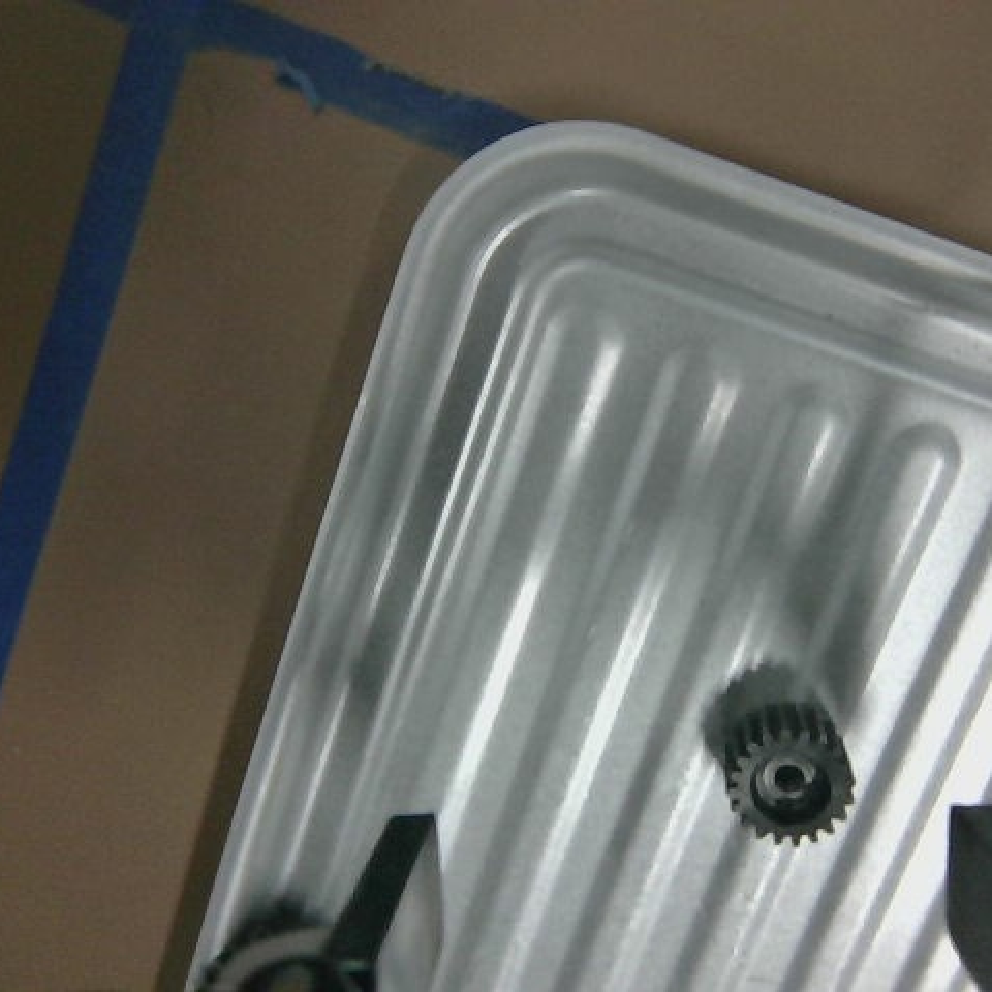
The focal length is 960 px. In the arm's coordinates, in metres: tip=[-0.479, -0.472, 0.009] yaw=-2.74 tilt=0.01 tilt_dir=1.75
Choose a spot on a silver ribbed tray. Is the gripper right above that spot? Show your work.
Silver ribbed tray: pixel (699, 422)
Going straight down, the gripper lands at: (683, 806)
Gap right in the picture ≈ 0.003 m
Gap up in the picture ≈ 0.069 m
Picture right, in the arm's axes = (cos(yaw), sin(yaw)) = (cos(-2.74), sin(-2.74)) = (-0.920, -0.391)
Picture up, in the arm's axes = (-sin(yaw), cos(yaw)) = (0.391, -0.920)
Move = gap right · picture right + gap up · picture up = 0.003 · (-0.920, -0.391) + 0.069 · (0.391, -0.920) = (0.024, -0.065) m
New position = tip + move = (-0.479, -0.472) + (0.024, -0.065) = (-0.455, -0.537) m
Distance to move = √(0.024² + (-0.065)²) = 0.069 m
Lined up (within 0.02 m)? 0.069 ≥ 0.02, so no
